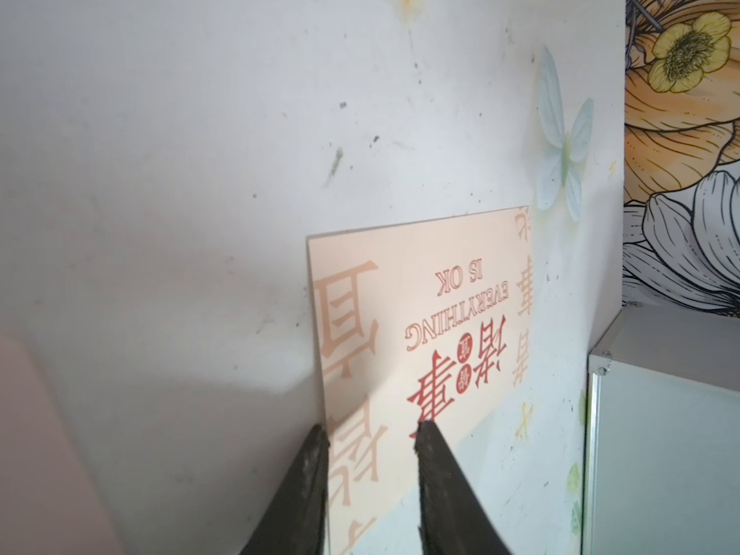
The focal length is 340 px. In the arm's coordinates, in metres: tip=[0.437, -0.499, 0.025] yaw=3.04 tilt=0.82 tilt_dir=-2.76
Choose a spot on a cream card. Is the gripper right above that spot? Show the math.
Cream card: pixel (422, 292)
Where the gripper would land: (345, 421)
Gap right in the image ≈ 0.037 m
Gap up in the image ≈ 0.031 m
Image right, in the arm's axes = (cos(yaw), sin(yaw)) = (cos(3.04), sin(3.04)) = (-0.995, 0.101)
Image up, in the arm's axes = (-sin(yaw), cos(yaw)) = (-0.101, -0.995)
Move = gap right * image right + gap up * image up = 0.037 * (-0.995, 0.101) + 0.031 * (-0.101, -0.995) = (-0.040, -0.027) m
Target = tip + move = (0.437, -0.499) + (-0.040, -0.027) = (0.397, -0.526) m
Length of the move = sqrt((-0.040)^2 + (-0.027)^2) = 0.048 m
Lined up (within 0.02 m)? 0.048 >= 0.02, so no
